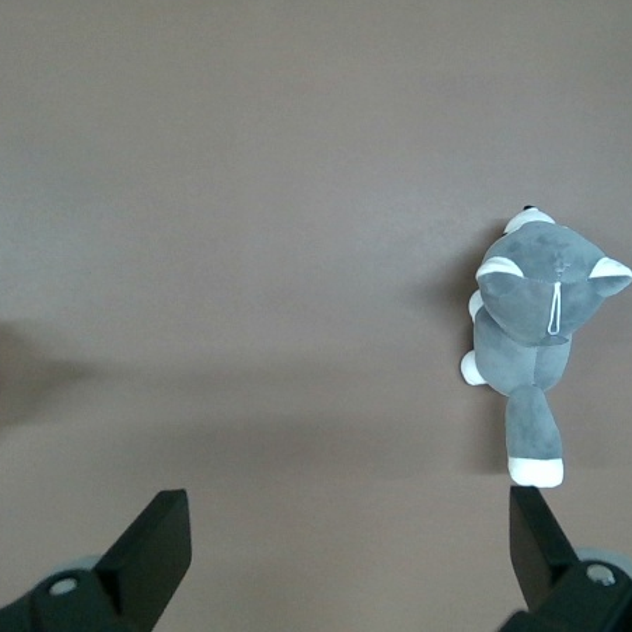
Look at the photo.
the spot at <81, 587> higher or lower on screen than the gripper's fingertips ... lower
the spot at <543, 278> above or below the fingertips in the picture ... above
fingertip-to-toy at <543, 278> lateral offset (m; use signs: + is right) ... 0.151
